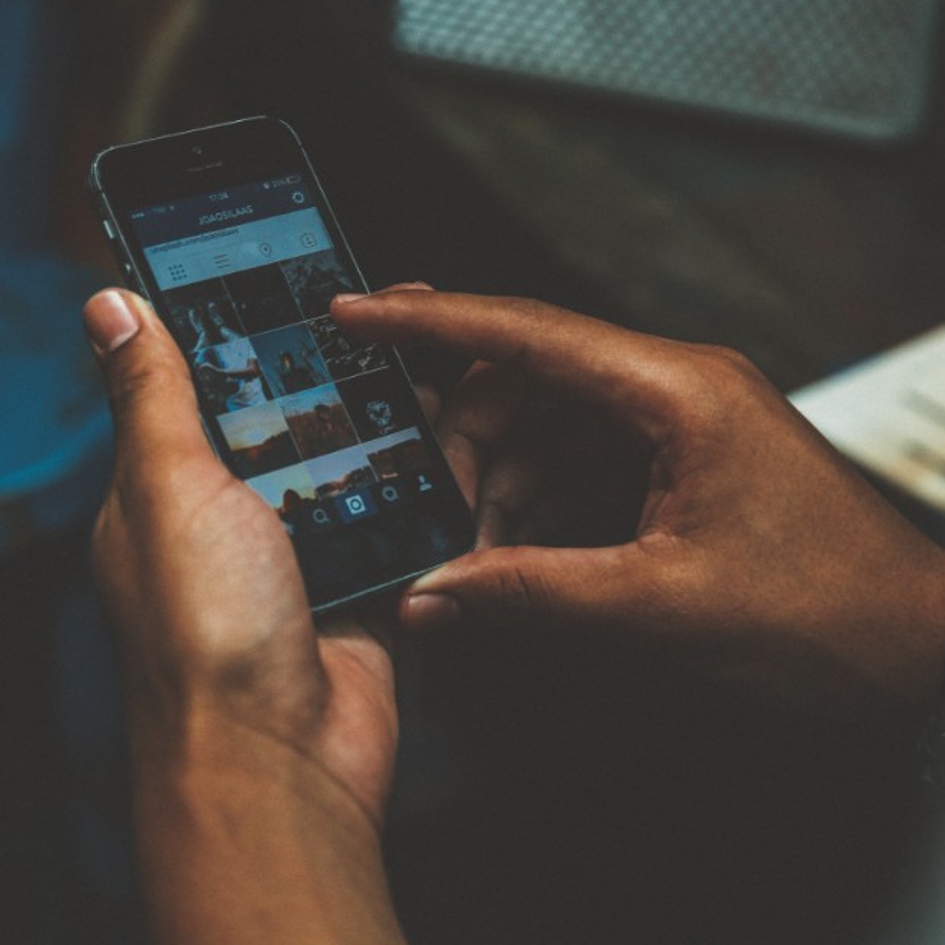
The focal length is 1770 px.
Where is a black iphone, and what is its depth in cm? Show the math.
Pixel: (282, 350)
Edge pixels: (168, 136), (405, 579)
Size in the image = √((405 - 168)² + (579 - 136)²) = 502 px
Physical size ≈ 12.5 cm
Depth = focal length · physical size / size in the image = 1770 · 12.5 / 502 = 44.1 cm
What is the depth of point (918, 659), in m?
0.436
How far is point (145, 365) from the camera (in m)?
0.417
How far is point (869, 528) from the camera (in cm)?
43.5
